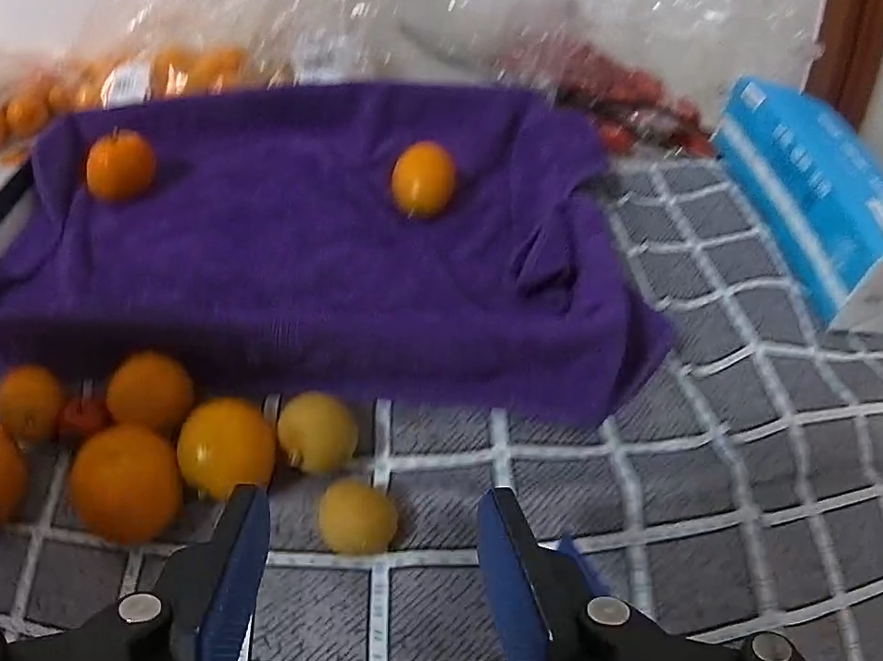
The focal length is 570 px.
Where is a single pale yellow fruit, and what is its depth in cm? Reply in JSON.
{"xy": [358, 516], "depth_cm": 16.9}
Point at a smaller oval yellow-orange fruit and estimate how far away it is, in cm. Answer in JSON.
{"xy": [423, 178], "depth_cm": 26.3}
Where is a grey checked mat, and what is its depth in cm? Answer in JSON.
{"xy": [777, 468], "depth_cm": 17.0}
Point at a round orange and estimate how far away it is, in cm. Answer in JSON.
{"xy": [120, 167], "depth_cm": 28.9}
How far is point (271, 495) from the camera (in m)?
0.19
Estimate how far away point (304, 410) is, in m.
0.19
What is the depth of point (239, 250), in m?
0.27
